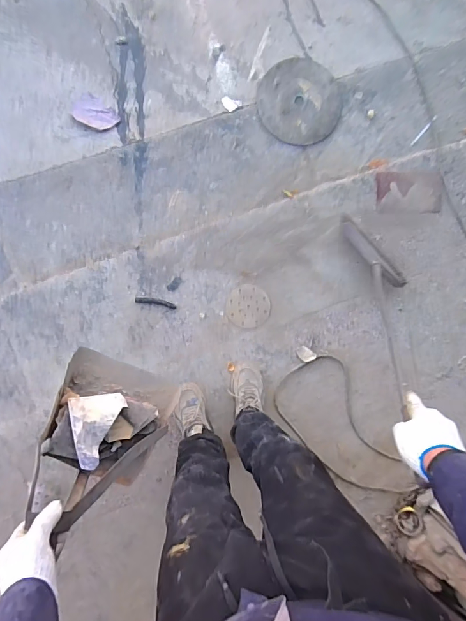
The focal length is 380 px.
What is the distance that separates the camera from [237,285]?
1252 millimetres

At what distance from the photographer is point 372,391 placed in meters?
1.306

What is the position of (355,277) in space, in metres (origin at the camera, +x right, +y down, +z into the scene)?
(0.406, -0.111, 1.272)

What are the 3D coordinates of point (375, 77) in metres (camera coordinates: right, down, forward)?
(0.476, -0.778, 1.282)

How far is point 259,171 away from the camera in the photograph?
1.245m

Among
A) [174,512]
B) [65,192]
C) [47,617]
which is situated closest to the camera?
[47,617]

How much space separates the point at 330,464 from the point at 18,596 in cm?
104.2

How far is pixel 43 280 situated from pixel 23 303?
92 millimetres

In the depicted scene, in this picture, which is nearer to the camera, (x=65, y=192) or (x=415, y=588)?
(x=415, y=588)

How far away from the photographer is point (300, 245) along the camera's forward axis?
4.135 feet

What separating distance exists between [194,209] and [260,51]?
581 millimetres

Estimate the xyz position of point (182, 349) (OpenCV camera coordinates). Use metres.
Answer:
(-0.163, 0.126, 1.253)

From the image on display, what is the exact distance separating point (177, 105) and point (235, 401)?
0.970 metres

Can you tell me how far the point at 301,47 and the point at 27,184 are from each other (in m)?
0.996

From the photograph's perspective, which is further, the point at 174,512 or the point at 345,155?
the point at 345,155

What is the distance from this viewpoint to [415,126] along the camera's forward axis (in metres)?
1.292

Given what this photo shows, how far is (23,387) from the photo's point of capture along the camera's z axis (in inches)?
47.92

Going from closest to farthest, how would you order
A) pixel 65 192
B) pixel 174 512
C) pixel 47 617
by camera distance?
pixel 47 617
pixel 174 512
pixel 65 192

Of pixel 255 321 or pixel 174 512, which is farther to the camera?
pixel 255 321

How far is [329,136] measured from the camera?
1.273 metres

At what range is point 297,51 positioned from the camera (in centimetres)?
127.7

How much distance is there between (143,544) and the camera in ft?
4.184

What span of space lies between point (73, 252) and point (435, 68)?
1341mm
